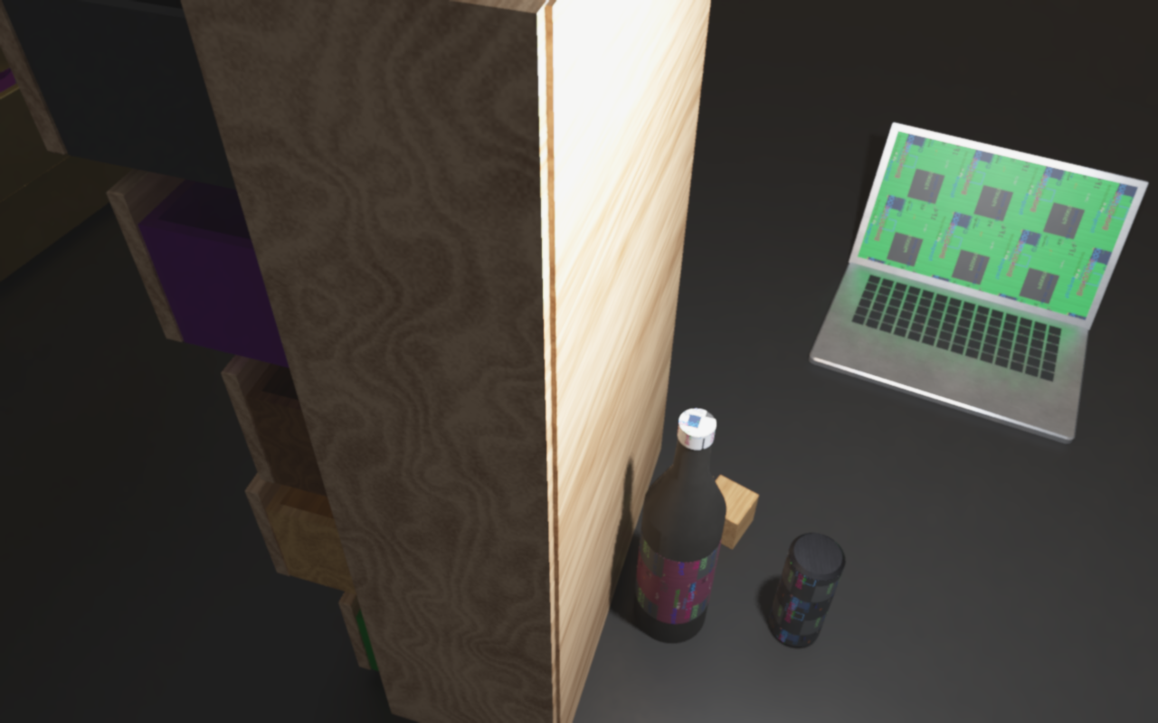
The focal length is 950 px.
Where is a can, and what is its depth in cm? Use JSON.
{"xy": [806, 588], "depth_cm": 89.3}
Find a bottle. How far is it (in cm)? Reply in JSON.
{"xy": [680, 538], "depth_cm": 84.2}
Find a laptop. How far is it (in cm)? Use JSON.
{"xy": [979, 278], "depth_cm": 133.5}
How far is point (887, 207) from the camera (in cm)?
136.2
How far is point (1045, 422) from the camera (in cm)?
117.6
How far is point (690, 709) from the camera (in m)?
0.924
